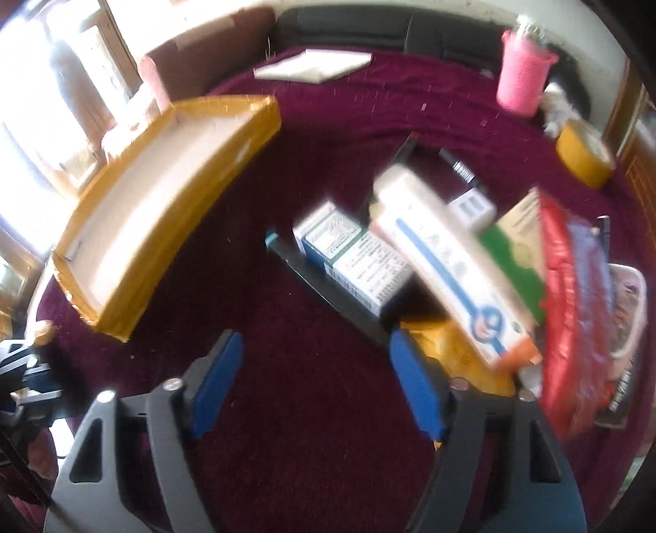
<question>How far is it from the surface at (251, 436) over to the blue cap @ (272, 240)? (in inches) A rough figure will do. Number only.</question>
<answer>5</answer>
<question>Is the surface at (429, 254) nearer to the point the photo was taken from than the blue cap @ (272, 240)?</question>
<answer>Yes.</answer>
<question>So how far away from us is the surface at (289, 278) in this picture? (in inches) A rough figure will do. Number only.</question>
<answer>7</answer>
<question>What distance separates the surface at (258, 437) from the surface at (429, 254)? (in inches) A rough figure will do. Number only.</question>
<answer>6</answer>
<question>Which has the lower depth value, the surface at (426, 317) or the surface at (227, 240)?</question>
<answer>surface at (426, 317)</answer>
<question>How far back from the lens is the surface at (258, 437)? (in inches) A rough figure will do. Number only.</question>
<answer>5</answer>
